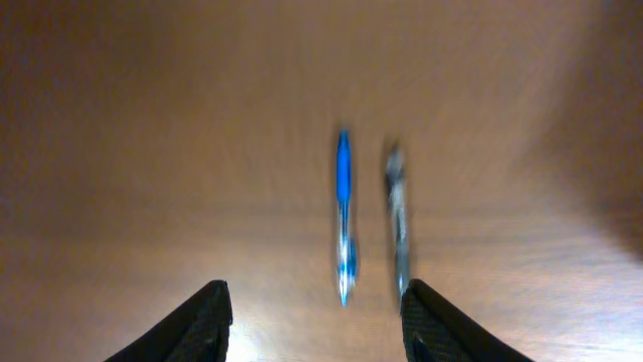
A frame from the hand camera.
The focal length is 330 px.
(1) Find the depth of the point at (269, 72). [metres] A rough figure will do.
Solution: The depth is 0.28 m.
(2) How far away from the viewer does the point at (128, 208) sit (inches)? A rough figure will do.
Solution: It's roughly 13 in from the lens.
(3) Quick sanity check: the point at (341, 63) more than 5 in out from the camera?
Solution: Yep.
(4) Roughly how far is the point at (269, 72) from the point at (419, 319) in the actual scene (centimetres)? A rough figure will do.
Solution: Straight line: 25 cm.
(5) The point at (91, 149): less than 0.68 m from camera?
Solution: Yep.
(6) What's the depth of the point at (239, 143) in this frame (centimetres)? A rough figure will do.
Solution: Depth: 29 cm.
